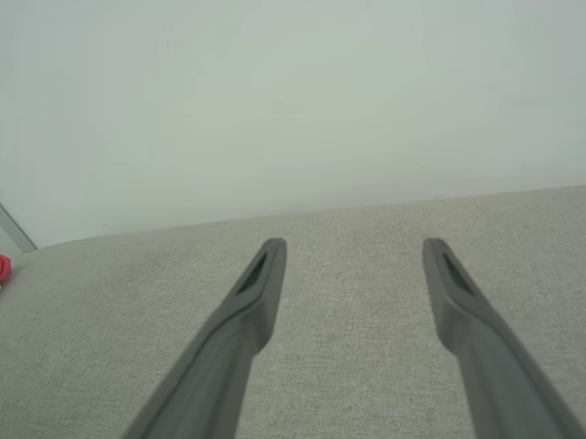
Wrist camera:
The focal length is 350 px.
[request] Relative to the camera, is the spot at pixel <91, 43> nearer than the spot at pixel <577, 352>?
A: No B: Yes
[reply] A: No
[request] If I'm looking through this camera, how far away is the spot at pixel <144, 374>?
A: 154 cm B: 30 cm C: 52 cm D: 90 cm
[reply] B: 30 cm
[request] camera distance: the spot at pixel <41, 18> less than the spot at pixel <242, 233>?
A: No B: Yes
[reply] A: No
